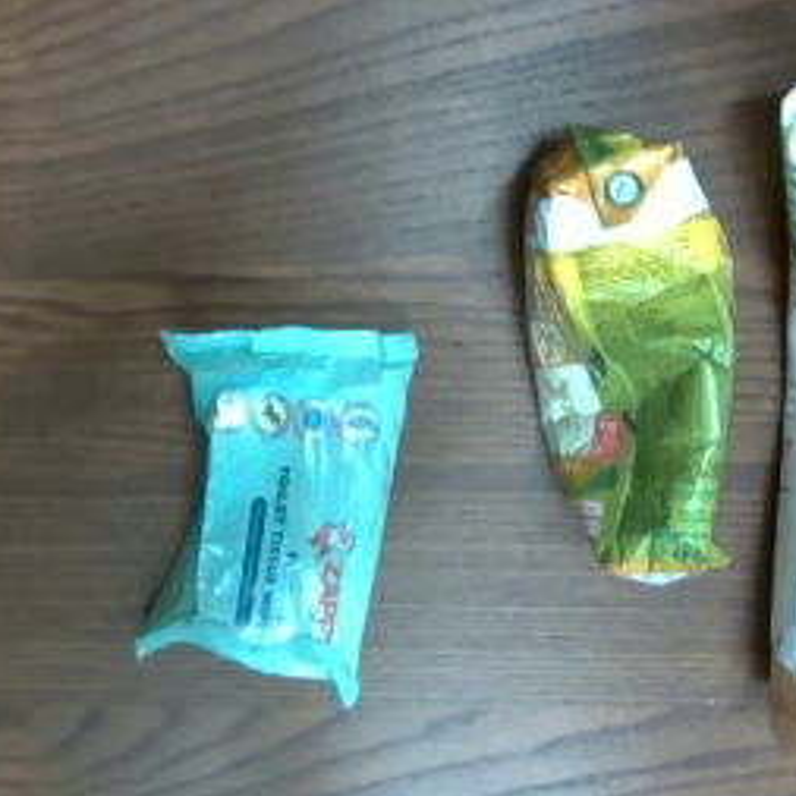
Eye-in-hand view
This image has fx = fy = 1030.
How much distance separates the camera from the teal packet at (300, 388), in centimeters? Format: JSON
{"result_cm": 34.1}
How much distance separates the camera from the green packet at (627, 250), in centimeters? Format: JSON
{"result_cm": 29.3}
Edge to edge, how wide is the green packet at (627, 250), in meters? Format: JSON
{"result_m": 0.063}
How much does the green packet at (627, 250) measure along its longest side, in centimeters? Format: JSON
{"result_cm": 12.9}
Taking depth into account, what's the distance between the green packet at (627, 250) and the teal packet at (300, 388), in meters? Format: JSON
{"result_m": 0.111}
